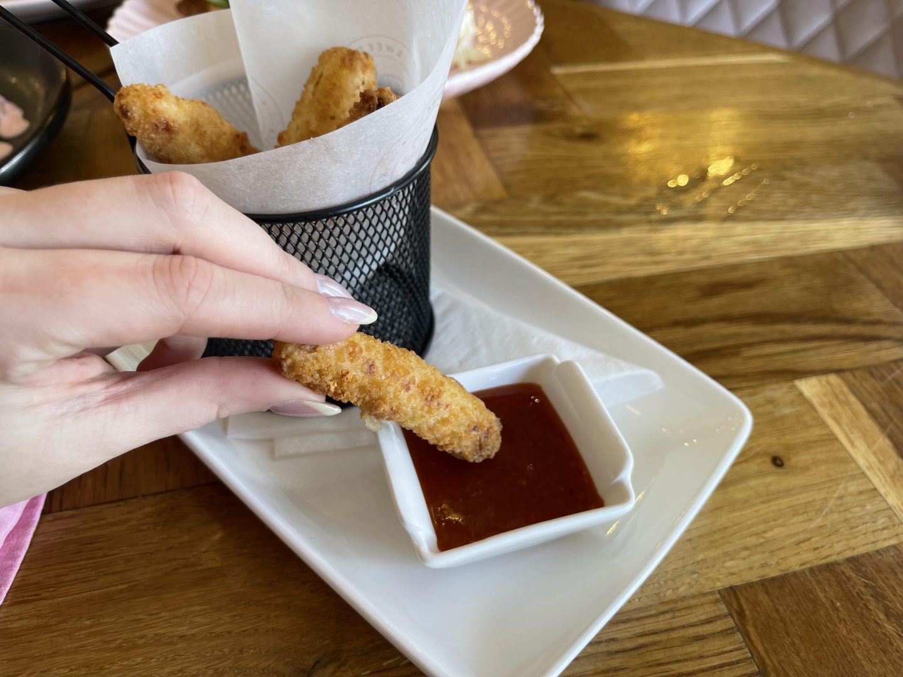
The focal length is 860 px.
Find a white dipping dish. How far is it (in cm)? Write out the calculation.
Pixel: (584, 438)
Edges: (398, 515), (613, 422)
Span in the image = sqrt((613 - 398)^2 + (515 - 422)^2) = 234 px
Real span: about 7.0 cm
Depth = focal length * real span / span in the image = 860 * 7.0 / 234 = 25.7 cm
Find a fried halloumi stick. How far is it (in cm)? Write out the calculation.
Pixel: (396, 392)
Edges: (276, 341), (500, 437)
Span in the image = sqrt((500 - 276)^2 + (437 - 341)^2) = 244 px
Real span: about 7.1 cm
Depth = focal length * real span / span in the image = 860 * 7.1 / 244 = 25.0 cm
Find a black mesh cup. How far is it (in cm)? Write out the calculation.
Pixel: (364, 258)
Edges: (207, 342), (429, 225)
Span in the image = sqrt((429 - 207)^2 + (342 - 225)^2) = 251 px
Real span: about 8.0 cm
Depth = focal length * real span / span in the image = 860 * 8.0 / 251 = 27.4 cm
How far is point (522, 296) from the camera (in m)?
0.332
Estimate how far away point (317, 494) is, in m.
0.268
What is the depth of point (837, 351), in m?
0.322
